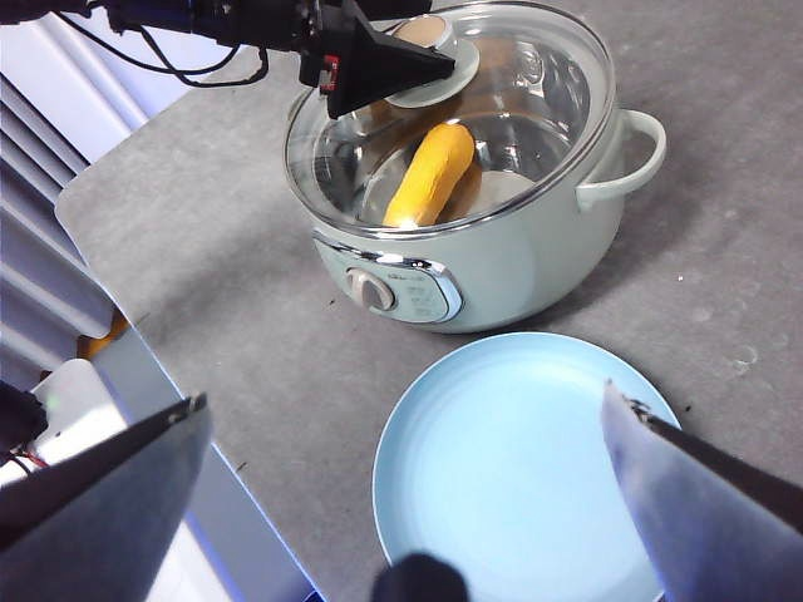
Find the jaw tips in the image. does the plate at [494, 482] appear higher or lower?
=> lower
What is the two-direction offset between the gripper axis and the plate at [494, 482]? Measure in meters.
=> right by 0.056 m, then down by 0.177 m
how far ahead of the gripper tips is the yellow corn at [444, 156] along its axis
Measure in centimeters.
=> 34.8 cm
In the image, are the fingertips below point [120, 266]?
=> yes
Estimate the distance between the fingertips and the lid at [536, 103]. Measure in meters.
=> 0.395 m
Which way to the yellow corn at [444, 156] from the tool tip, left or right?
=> right
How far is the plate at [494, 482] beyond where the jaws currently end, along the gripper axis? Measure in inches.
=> 7.5 in
